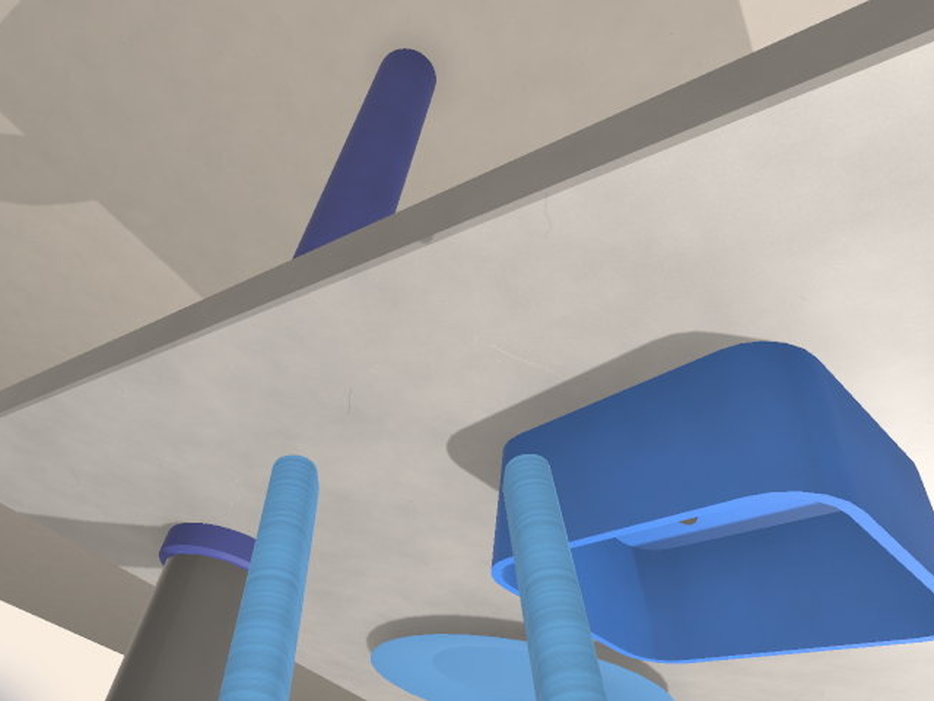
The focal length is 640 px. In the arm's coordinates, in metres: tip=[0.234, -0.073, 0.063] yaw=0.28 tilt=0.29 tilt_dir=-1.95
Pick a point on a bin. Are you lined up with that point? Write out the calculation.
Bin: pixel (749, 554)
Where the gripper would land: (459, 237)
Gap right in the image ≈ 0.155 m
Gap up in the image ≈ -0.164 m
Image right, in the arm's axes = (cos(yaw), sin(yaw)) = (cos(0.28), sin(0.28)) = (0.961, 0.276)
Image up, in the arm's axes = (-sin(yaw), cos(yaw)) = (-0.276, 0.961)
Move = gap right × image right + gap up × image up = 0.155 × (0.961, 0.276) + (-0.164) × (-0.276, 0.961) = (0.194, -0.115) m
New position = tip + move = (0.234, -0.073) + (0.194, -0.115) = (0.428, -0.188) m
Length of the move = √(0.194² + (-0.115)²) = 0.226 m
Lined up (within 0.02 m)? 0.226 ≥ 0.02, so no
